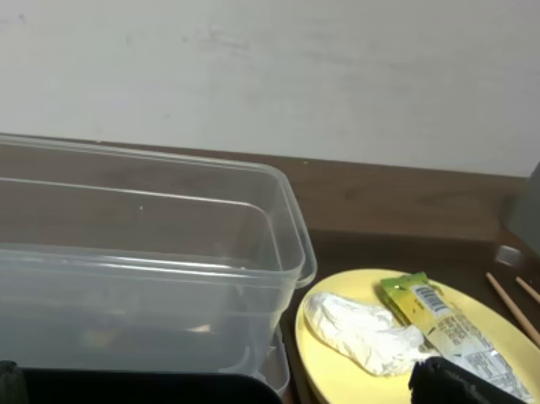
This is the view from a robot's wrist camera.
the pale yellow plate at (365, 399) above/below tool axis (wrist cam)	Down by 155 mm.
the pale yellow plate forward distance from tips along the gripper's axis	139 mm.
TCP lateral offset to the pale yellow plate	Right by 97 mm.
